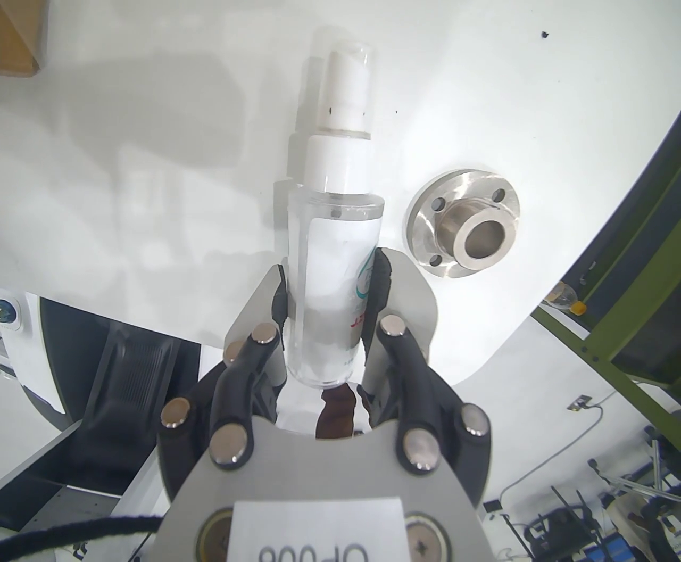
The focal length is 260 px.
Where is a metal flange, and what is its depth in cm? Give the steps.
Position in the image: (462, 225)
Edge pixels: (407, 223), (517, 223)
Size in pixels = 517 - 407 = 110 px
True size: about 4.8 cm
Depth = focal length * true size / size in pixels = 260 * 4.8 / 110 = 11.3 cm
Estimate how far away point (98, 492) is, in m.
0.495
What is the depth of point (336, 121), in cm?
9.0
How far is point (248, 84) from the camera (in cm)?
10.1
